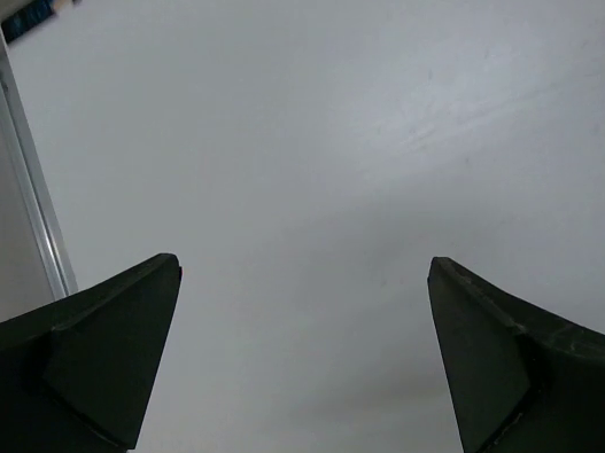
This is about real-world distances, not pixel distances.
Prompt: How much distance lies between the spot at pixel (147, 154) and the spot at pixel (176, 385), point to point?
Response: 22.3cm

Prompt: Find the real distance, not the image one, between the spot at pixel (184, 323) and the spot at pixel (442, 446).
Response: 24.9cm

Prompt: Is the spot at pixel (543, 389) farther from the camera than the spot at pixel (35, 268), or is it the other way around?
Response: The spot at pixel (35, 268)

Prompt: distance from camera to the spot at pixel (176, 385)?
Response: 43.6cm

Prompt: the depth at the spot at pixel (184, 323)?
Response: 43.0cm

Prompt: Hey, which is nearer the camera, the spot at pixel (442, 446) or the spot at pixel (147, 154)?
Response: The spot at pixel (442, 446)

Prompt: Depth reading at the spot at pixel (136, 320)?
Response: 12.0cm

